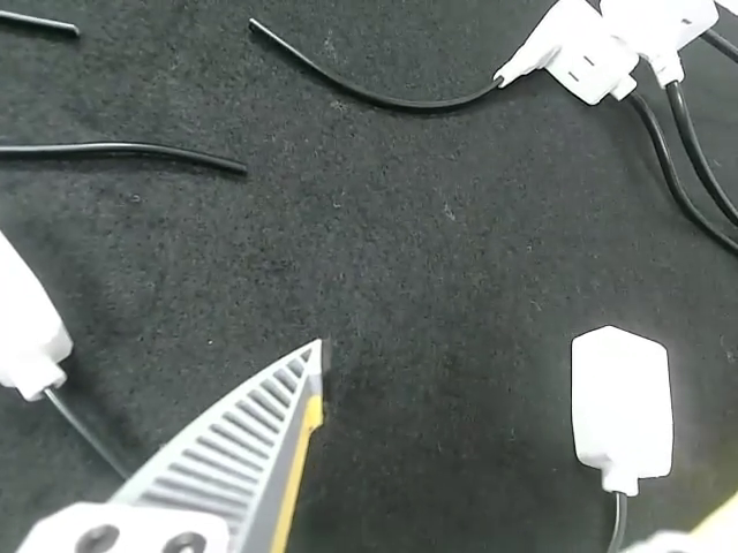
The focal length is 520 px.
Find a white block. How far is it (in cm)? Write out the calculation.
Pixel: (622, 398)
Opposite edges: (615, 328), (628, 495)
Span in pixels = √((628 - 615)² + (495 - 328)²) = 168 px
True span ≈ 5.8 cm
Depth = focal length · true span / span in pixels = 520 · 5.8 / 168 = 18.0 cm
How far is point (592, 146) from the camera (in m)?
0.264
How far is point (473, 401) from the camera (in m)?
0.186
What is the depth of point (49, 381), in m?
0.128
